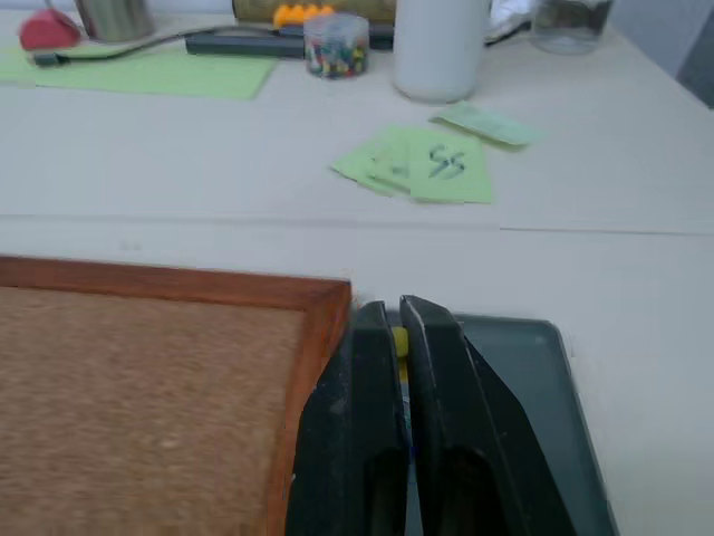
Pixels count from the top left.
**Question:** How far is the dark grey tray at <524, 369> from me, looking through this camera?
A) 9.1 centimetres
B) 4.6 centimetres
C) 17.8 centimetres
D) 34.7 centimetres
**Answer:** C)

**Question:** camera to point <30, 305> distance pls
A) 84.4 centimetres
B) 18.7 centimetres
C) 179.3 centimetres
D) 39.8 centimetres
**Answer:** B)

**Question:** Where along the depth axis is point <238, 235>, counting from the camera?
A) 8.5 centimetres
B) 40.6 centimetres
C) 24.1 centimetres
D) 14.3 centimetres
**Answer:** C)

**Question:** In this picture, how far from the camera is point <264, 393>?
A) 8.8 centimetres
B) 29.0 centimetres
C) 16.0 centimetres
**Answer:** C)

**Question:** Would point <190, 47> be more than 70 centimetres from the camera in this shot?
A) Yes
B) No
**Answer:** B)

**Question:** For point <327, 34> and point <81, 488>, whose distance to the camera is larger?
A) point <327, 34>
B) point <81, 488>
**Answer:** A)

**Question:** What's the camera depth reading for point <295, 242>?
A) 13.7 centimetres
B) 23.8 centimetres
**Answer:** B)

